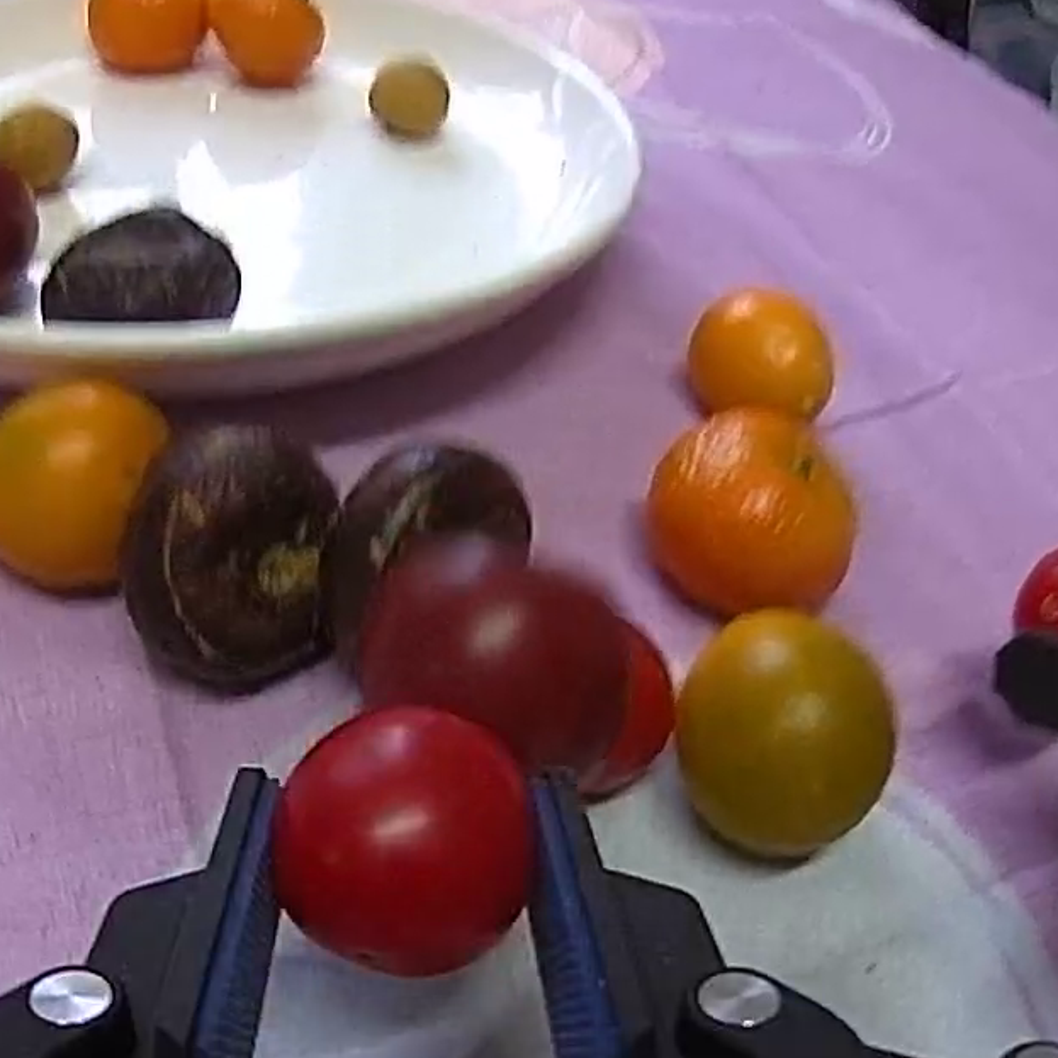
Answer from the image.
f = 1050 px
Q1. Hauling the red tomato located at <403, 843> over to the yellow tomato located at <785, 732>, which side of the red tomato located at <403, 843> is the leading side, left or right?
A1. right

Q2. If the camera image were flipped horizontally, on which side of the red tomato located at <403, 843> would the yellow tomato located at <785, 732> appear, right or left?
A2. left

